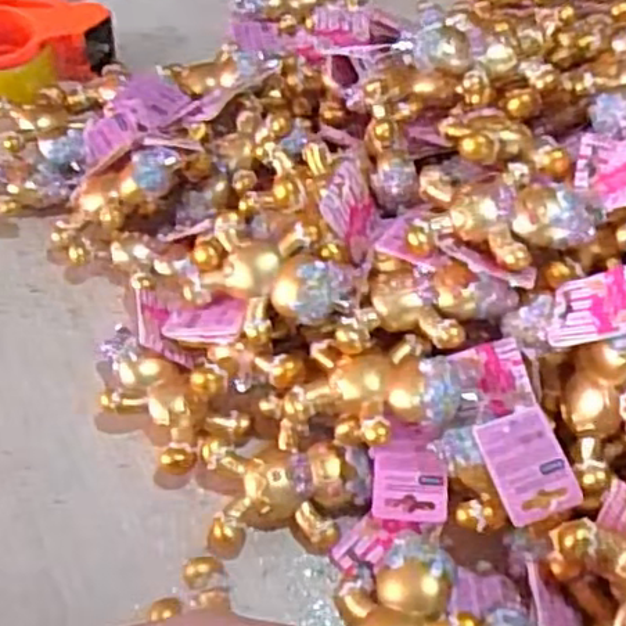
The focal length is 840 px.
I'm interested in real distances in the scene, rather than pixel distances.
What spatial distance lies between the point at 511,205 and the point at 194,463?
259 mm

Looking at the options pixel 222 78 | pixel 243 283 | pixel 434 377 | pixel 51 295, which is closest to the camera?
pixel 434 377

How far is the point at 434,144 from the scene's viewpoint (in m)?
0.657

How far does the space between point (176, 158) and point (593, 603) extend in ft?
1.350

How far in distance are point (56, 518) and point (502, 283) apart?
0.316 m

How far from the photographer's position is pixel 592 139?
1.814 feet

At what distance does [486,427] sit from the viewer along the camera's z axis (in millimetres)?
499

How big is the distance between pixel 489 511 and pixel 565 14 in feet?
1.597

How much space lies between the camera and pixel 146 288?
617 millimetres

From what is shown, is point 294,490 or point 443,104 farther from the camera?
point 443,104

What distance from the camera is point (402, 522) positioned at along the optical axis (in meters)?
0.517

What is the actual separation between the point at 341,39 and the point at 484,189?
230 mm

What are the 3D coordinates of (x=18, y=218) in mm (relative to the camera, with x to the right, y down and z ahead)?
(-247, -80, 688)

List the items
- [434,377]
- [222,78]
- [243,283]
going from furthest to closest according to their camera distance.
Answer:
[222,78], [243,283], [434,377]

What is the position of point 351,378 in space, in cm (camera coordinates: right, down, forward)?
(2.3, 4.0, 52.0)

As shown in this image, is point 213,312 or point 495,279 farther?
point 213,312

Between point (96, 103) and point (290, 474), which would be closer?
point (290, 474)

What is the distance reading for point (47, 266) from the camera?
660 millimetres

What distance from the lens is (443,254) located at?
20.93 inches

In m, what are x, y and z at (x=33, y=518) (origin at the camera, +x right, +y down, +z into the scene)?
(-0.176, 0.129, 0.522)

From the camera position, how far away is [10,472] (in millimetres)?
542

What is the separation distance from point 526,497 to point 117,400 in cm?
26.6

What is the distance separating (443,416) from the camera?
49.4 centimetres
